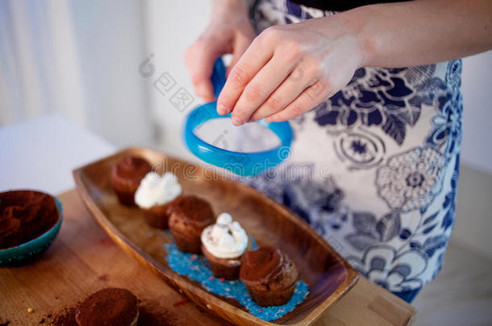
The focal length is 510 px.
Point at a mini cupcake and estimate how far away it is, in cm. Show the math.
Location: (224, 246)
Opposite edges: (223, 212), (226, 278)
Apparent size = √((226 − 223)² + (278 − 212)²) = 66 px
Actual size ≈ 5.7 cm
Depth = focal length × actual size ÷ apparent size = 510 × 5.7 ÷ 66 = 44.0 cm
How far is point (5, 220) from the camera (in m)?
0.414
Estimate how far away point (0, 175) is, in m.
0.553
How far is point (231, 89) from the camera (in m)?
0.370
